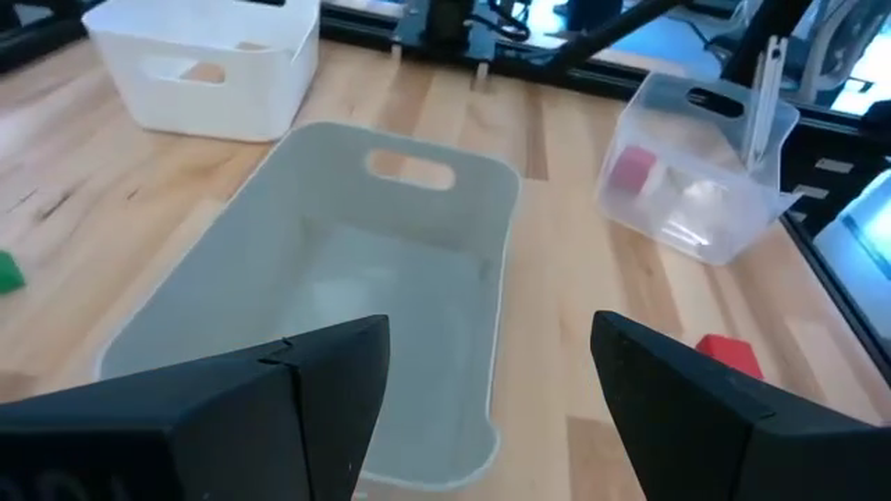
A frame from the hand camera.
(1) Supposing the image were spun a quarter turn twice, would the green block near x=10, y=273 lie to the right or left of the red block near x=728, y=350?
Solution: Right.
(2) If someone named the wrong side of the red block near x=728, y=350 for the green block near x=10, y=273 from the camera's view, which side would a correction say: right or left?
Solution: Left.
